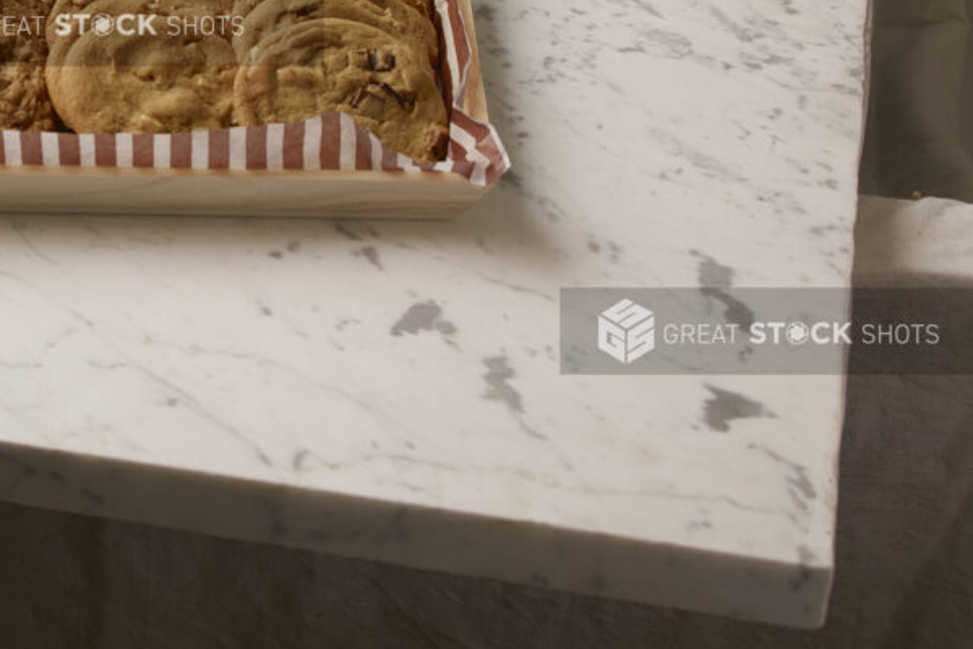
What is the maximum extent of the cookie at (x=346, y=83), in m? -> 0.079 m
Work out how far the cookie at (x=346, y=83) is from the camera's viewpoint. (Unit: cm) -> 105.9 cm
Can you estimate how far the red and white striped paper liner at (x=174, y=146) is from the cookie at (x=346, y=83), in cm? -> 7.4 cm
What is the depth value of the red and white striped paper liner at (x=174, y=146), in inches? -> 41.0 in
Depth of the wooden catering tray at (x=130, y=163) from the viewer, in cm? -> 104.2 cm
